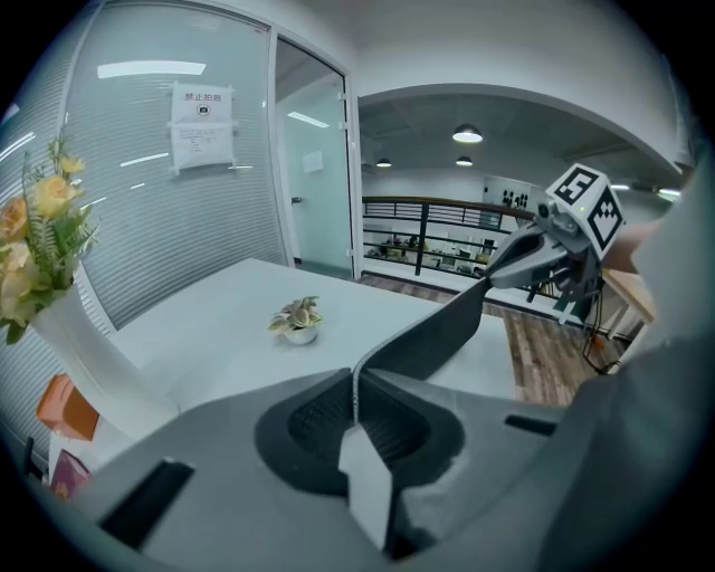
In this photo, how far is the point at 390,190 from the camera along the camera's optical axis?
5.481 metres

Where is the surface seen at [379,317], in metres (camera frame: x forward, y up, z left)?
(0.354, -0.067, -0.052)

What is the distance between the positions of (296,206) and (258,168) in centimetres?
139.4

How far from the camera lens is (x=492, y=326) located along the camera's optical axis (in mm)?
297

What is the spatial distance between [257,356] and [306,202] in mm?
2193

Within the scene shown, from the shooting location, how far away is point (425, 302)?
0.391 m

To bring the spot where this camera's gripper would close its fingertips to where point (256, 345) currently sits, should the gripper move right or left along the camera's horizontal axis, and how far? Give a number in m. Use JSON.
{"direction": "left", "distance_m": 0.200}

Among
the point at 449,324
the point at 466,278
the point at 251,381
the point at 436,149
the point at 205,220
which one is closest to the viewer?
the point at 449,324

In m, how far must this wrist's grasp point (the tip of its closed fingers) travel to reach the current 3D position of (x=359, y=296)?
0.318

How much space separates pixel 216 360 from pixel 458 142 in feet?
21.867

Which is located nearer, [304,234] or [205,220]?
[205,220]

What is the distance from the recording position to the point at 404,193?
532.8cm

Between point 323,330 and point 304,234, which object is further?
point 304,234

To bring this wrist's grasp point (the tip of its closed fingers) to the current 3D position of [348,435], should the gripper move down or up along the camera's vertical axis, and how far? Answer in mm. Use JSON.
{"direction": "down", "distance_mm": 125}

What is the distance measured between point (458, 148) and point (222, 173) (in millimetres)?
6215

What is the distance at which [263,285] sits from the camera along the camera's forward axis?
1.649ft

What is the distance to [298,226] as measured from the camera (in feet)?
7.444

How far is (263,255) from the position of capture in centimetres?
101.7

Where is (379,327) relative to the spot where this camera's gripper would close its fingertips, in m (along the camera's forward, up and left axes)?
(0.218, -0.029, -0.040)

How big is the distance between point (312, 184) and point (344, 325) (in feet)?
6.880

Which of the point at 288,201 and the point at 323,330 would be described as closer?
the point at 323,330

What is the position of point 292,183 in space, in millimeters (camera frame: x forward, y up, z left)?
(1990, 1383, 845)

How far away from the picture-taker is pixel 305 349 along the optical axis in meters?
0.288

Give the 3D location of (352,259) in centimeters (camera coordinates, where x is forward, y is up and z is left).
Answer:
(209.6, 33.5, 3.3)

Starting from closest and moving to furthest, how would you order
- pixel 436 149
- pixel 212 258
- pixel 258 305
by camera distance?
pixel 258 305, pixel 212 258, pixel 436 149

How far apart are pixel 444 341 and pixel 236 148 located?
1.198 metres

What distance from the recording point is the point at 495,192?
4.051 meters
